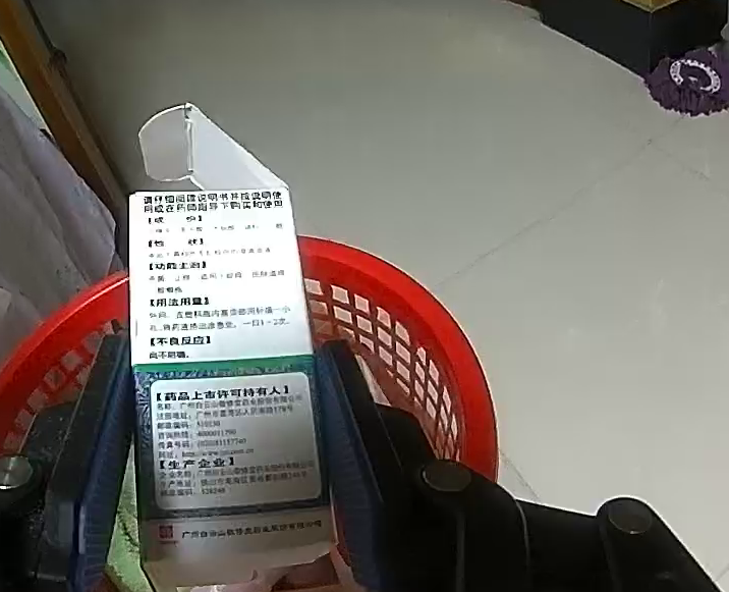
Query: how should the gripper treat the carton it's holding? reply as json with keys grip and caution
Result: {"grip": "light, even pressure on the two sides", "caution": "the top flap is open, so keep it upright and don't crush the cardboard"}
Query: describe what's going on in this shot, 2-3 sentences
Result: A gripper with dark blue pads is holding an open white carton printed with Chinese text over a red plastic basket. The basket sits on a pale tiled floor. There's light-coloured fabric on the left and a purple fuzzy item in the top right corner.
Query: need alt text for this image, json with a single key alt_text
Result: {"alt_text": "Gripper holding an open white medicine carton with Chinese text above a red plastic basket on a tiled floor"}
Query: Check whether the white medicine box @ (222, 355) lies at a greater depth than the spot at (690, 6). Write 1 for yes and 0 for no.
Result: 0
